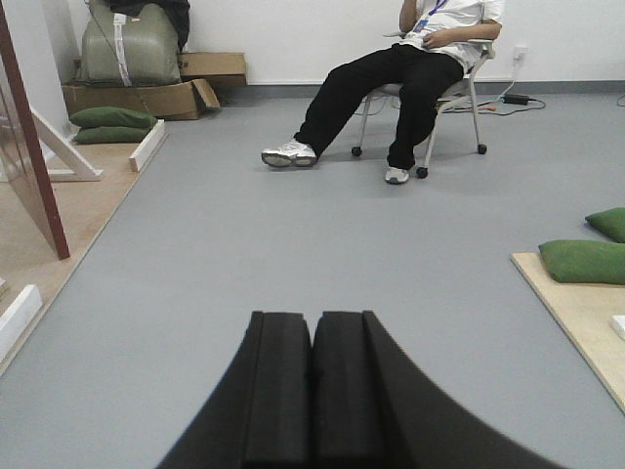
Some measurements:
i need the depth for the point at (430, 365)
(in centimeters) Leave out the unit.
133.4
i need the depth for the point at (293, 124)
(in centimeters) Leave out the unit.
323.8
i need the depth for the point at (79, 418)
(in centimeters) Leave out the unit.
119.0
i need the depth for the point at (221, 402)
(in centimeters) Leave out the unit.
9.7
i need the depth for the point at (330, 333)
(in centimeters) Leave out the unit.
12.0
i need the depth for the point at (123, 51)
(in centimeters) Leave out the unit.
310.1
